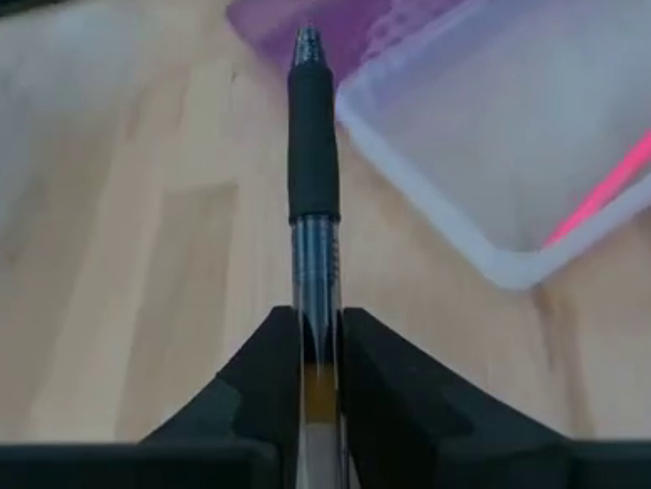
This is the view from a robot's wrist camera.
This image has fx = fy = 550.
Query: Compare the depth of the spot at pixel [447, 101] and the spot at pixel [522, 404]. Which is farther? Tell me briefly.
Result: The spot at pixel [447, 101], I'd say.
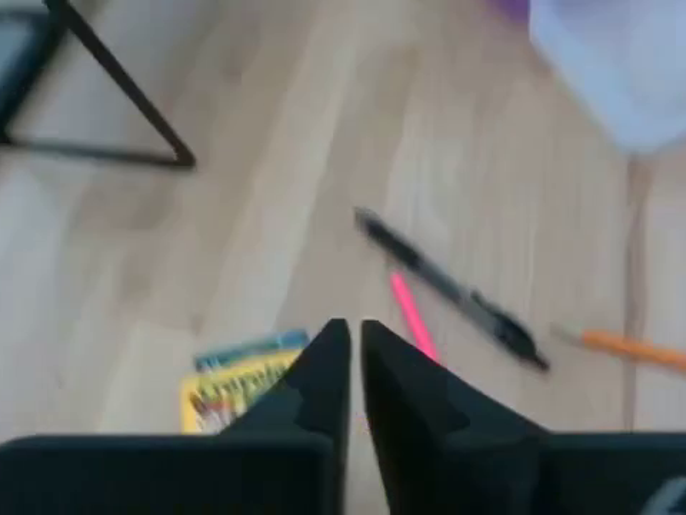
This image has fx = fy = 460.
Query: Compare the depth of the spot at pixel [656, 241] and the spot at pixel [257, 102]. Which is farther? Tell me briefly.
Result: The spot at pixel [257, 102], I'd say.
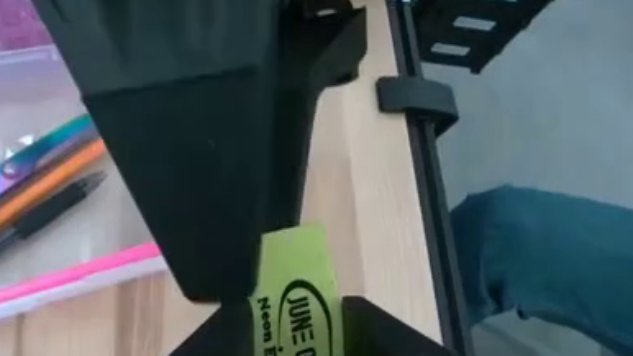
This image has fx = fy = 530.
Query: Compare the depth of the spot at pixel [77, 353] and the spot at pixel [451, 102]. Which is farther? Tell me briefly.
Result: The spot at pixel [451, 102], I'd say.
